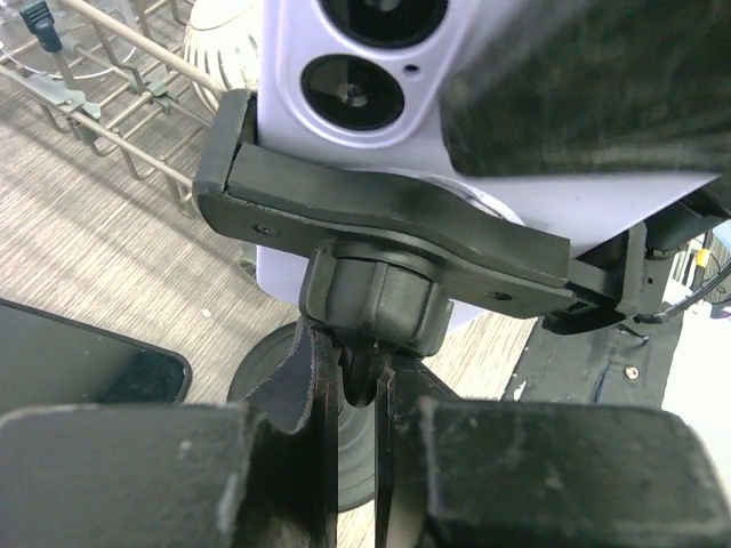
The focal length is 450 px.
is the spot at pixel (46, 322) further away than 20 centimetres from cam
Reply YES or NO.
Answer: YES.
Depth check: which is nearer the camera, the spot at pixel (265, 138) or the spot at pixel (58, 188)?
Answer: The spot at pixel (265, 138).
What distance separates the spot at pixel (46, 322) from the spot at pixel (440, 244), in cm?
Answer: About 24.9 centimetres.
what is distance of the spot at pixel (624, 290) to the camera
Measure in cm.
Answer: About 10.8 centimetres.
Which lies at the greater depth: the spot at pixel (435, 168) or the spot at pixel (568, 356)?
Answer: The spot at pixel (568, 356).
